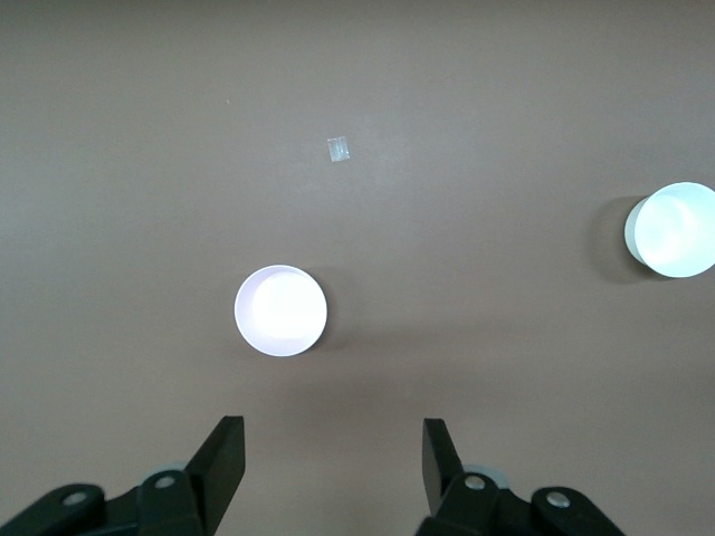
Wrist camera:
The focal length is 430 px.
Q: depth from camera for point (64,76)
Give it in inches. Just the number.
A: 22.7
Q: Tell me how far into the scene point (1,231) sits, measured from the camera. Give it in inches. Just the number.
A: 23.7
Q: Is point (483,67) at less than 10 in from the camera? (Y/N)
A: N.
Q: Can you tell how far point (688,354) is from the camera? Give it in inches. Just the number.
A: 23.1
